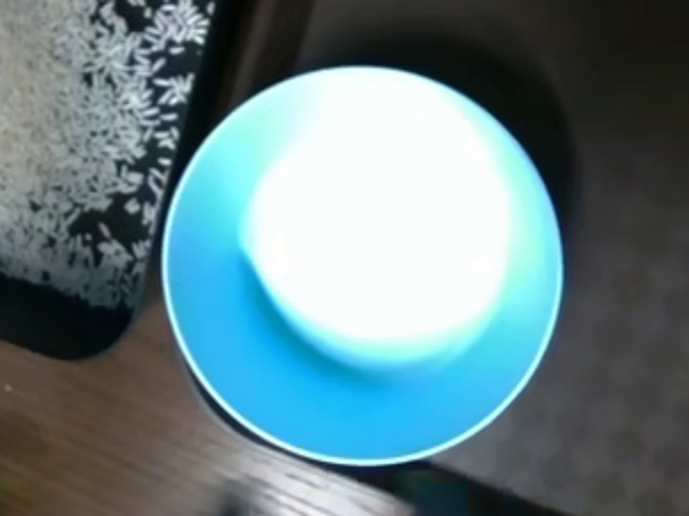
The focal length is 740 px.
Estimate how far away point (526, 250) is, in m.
0.23
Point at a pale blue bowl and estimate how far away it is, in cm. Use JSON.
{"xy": [354, 417], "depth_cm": 24.6}
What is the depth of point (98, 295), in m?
0.29
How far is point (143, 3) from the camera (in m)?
0.27
